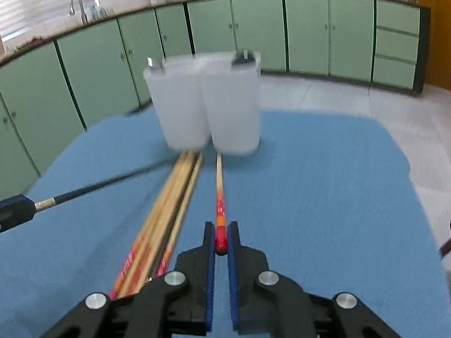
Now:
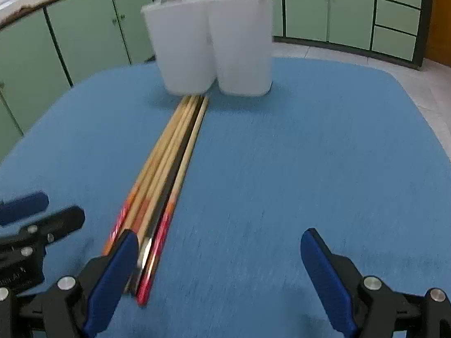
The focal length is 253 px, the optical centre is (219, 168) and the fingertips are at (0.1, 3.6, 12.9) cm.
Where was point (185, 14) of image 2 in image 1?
[181, 85]
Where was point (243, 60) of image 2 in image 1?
[231, 124]
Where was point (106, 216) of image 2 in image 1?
[116, 259]
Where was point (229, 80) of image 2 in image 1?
[221, 140]
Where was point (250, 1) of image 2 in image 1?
[237, 75]
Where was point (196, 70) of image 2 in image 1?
[193, 131]
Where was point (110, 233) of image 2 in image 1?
[119, 273]
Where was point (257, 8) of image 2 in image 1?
[243, 81]
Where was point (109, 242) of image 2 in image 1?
[119, 281]
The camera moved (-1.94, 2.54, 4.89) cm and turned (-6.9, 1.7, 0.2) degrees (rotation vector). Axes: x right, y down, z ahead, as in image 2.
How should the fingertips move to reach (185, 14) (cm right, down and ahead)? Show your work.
Match in image 1: (181, 85)
Lens distortion: too large to triangulate
Estimated depth ~ 23.4 cm
Right of the camera ~ -3.7 cm
Down from the camera ~ -16.6 cm
Offset = (right, down, depth) - fingertips = (-3.7, -16.6, 23.4) - (0.1, 3.6, 12.9) = (-3.8, -20.2, 10.5) cm
Between the fingers? no
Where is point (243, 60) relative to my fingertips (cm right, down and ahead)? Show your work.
Match in image 1: (231, 124)
Lens distortion: too large to triangulate
Estimated depth ~ 26.1 cm
Right of the camera ~ 2.6 cm
Down from the camera ~ -11.9 cm
Offset = (right, down, depth) - fingertips = (2.6, -11.9, 26.1) - (0.1, 3.6, 12.9) = (2.5, -15.5, 13.2) cm
Between the fingers? no
